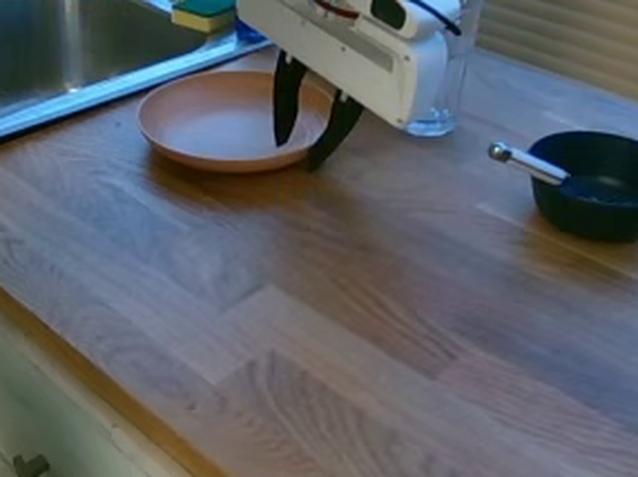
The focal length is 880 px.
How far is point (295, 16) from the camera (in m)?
0.728
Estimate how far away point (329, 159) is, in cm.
77.7
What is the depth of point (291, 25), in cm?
73.4
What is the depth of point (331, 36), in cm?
70.8
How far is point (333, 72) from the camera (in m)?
0.719
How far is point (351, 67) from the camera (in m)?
0.704
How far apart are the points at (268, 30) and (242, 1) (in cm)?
3.8
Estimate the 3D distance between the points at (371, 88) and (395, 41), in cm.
5.3
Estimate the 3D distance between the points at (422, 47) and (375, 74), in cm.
4.9
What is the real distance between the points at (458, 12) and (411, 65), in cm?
5.7
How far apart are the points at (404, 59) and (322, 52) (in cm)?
8.7
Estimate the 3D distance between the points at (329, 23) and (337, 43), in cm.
1.8
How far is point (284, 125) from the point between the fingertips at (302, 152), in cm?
3.0
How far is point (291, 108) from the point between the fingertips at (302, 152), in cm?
4.4
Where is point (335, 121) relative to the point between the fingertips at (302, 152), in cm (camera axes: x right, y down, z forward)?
2.7, -2.4, -5.8
